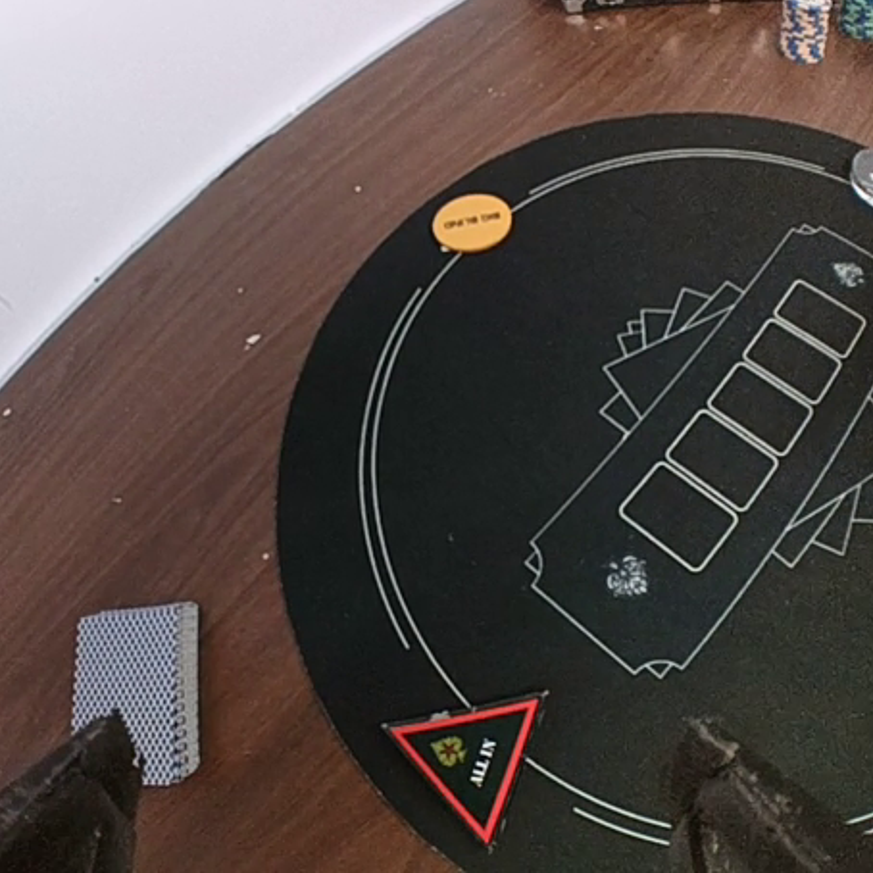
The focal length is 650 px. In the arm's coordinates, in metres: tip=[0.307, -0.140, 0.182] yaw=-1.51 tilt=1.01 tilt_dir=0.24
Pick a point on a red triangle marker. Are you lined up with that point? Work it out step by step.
Red triangle marker: pixel (468, 752)
Spot straight below the gripper: (513, 780)
Offset right in the image ≈ -0.017 m
Offset up in the image ≈ 0.013 m
Image right, in the arm's axes = (cos(yaw), sin(yaw)) = (cos(-1.51), sin(-1.51)) = (0.061, -0.998)
Image up, in the arm's axes = (-sin(yaw), cos(yaw)) = (0.998, 0.061)
Move = offset right × image right + offset up × image up = -0.017 × (0.061, -0.998) + 0.013 × (0.998, 0.061) = (0.012, 0.018) m
Goal = tip + move = (0.307, -0.140) + (0.012, 0.018) = (0.319, -0.122) m
Distance to move = √(0.012² + 0.018²) = 0.022 m
Lined up (within 0.02 m)? 0.022 ≥ 0.02, so no
